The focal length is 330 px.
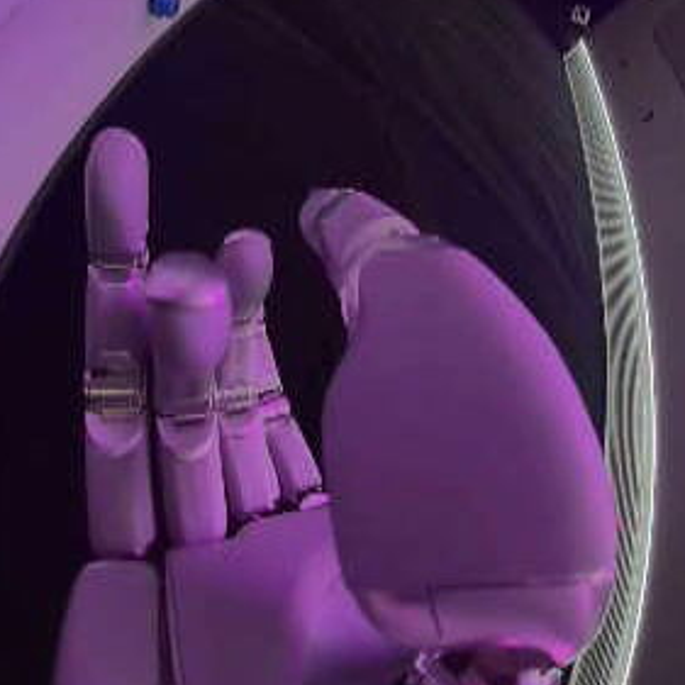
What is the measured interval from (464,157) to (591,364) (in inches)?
45.21

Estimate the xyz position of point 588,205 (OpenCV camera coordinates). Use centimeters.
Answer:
(170.5, -72.4, 182.4)

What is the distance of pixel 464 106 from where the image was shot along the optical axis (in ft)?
4.344

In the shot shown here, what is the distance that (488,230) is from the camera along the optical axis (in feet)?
4.029

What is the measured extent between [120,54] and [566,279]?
1.890 m

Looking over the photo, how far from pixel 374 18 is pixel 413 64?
242 millimetres

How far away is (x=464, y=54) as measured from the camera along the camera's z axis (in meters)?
1.437

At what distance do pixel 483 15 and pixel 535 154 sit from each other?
95.5 cm

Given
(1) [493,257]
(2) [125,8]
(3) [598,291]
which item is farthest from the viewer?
(3) [598,291]

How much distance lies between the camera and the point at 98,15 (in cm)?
13.4

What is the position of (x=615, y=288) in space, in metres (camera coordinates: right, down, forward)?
(1.720, -0.241, 1.650)

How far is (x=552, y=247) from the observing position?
146.7 cm

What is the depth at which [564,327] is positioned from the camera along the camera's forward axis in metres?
1.413

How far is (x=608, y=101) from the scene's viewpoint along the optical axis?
1847mm

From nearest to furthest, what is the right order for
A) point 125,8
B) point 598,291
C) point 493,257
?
point 125,8, point 493,257, point 598,291

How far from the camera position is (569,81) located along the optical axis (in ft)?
7.126

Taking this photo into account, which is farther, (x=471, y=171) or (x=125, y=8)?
(x=471, y=171)

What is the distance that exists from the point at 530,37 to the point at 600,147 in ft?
3.125

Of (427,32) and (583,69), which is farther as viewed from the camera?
(583,69)

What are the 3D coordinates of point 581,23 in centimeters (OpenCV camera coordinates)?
(223.9, -230.2, 198.4)

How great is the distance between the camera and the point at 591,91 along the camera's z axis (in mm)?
1983

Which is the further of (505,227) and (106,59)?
(505,227)

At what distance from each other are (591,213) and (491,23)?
1263mm
